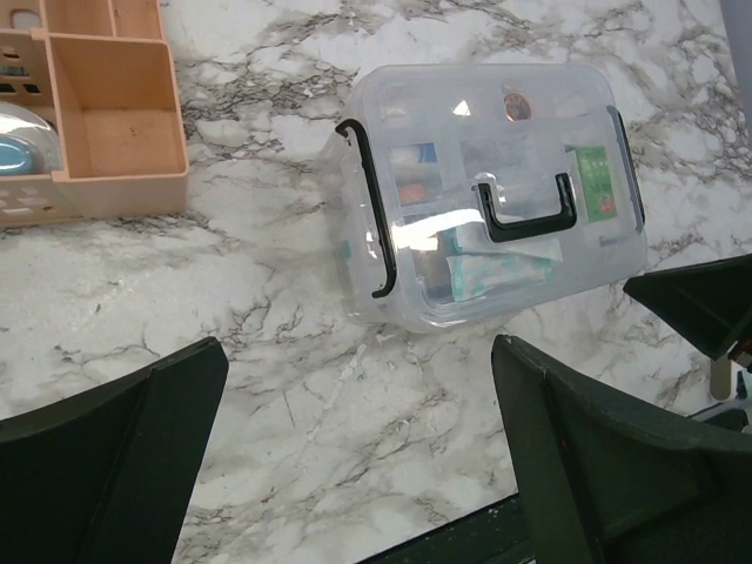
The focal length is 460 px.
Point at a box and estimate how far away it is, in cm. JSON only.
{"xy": [482, 193], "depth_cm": 29.7}
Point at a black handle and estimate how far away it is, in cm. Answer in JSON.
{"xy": [350, 123], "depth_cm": 27.5}
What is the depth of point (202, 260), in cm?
35.2
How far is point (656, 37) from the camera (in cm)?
59.2
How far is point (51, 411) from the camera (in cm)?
8.5
